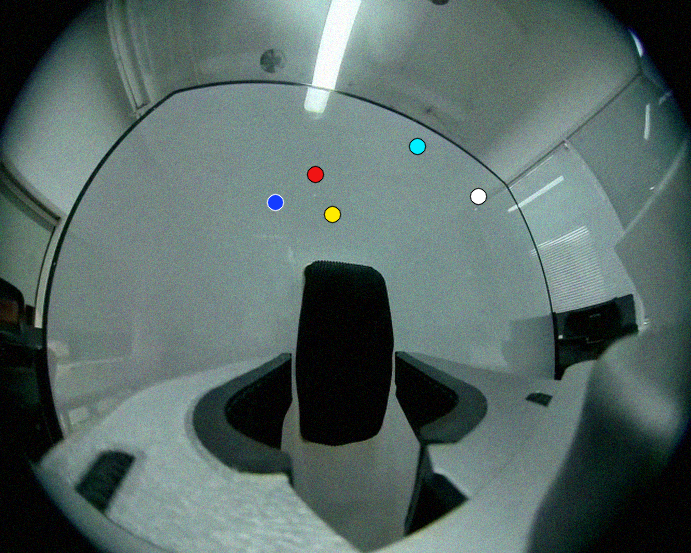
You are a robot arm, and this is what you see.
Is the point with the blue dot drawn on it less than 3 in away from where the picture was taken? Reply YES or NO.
NO
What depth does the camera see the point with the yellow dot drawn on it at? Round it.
around 5 in
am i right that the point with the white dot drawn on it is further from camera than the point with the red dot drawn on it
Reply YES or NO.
YES
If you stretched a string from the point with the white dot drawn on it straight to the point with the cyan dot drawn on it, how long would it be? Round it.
around 7 in
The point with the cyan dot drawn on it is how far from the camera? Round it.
around 9 in
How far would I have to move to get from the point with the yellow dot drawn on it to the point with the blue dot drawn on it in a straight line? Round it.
around 2 in
